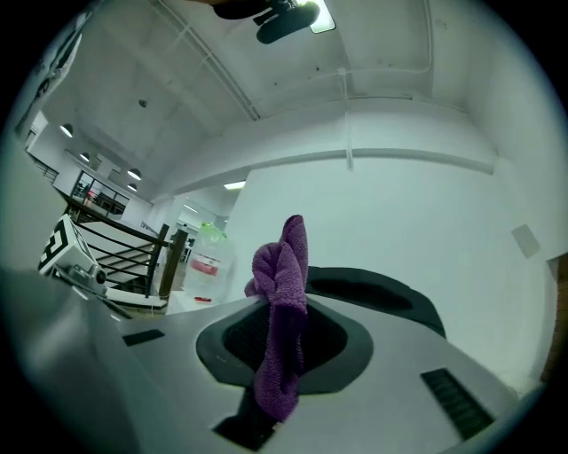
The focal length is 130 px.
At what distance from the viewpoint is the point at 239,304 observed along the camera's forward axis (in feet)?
0.279

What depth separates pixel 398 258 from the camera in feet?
1.814

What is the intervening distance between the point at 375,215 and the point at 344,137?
0.832 m

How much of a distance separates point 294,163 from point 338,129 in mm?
605

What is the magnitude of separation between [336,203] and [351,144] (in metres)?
0.598

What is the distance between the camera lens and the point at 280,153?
131.1 cm

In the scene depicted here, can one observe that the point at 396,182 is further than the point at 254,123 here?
No

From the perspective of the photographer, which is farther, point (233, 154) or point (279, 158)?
point (233, 154)

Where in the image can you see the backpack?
(373, 293)

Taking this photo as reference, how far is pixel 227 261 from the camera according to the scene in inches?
33.44

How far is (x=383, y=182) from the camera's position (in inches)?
29.49

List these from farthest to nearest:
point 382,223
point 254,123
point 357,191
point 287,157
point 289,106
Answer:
point 254,123
point 289,106
point 287,157
point 357,191
point 382,223

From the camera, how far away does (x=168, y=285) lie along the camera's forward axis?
158.3 cm

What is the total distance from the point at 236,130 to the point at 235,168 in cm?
174.4

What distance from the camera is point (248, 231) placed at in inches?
41.39

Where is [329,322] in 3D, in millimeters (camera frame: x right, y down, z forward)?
(23, 50, 61)

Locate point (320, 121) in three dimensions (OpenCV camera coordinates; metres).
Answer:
(0.416, -1.283, 1.342)

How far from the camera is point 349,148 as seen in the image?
94.9 centimetres

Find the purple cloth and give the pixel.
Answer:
(281, 319)
